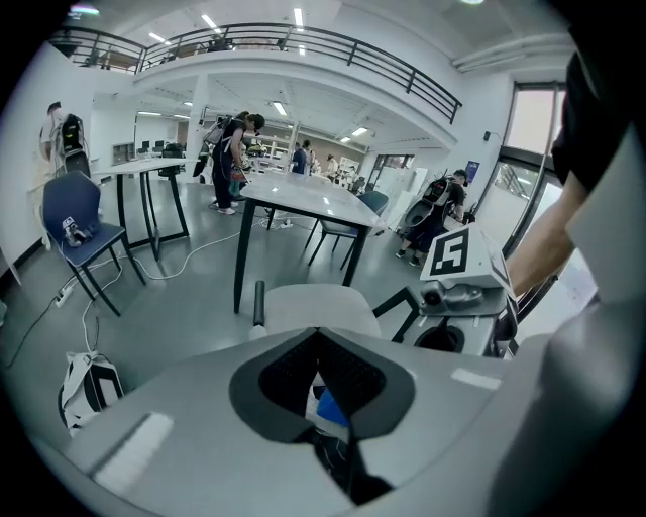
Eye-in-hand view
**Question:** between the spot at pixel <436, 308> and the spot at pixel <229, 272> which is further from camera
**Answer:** the spot at pixel <229, 272>

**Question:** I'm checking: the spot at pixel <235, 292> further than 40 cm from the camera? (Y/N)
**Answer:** Y

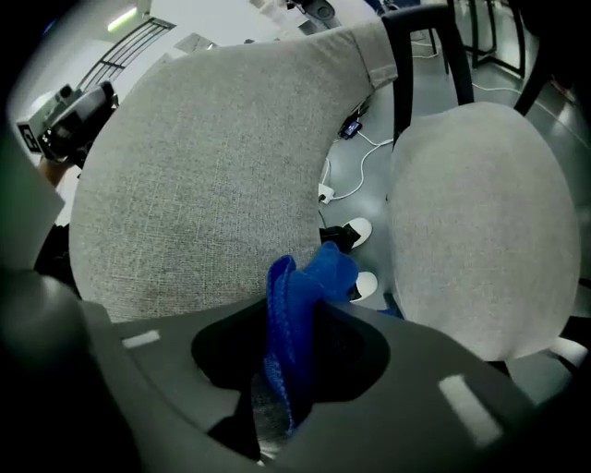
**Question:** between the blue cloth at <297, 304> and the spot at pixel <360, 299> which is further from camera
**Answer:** the spot at pixel <360, 299>

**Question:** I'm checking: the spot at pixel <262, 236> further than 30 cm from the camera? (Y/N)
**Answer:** N

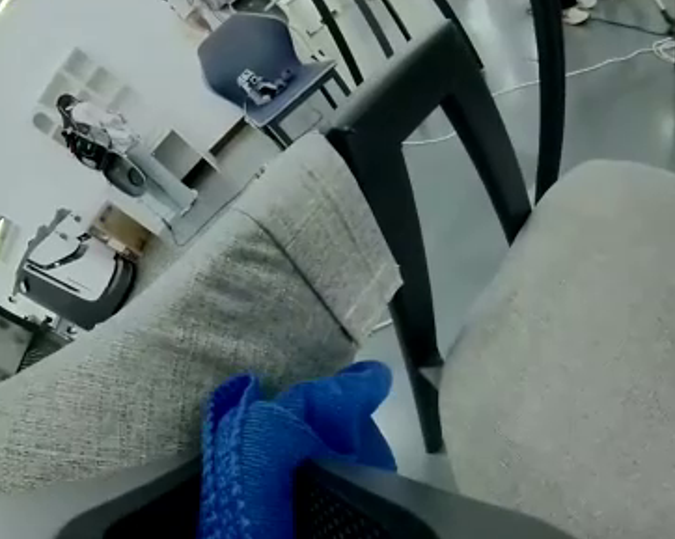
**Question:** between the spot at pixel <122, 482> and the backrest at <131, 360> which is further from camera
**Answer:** the backrest at <131, 360>

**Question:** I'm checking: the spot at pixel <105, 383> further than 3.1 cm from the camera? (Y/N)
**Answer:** Y

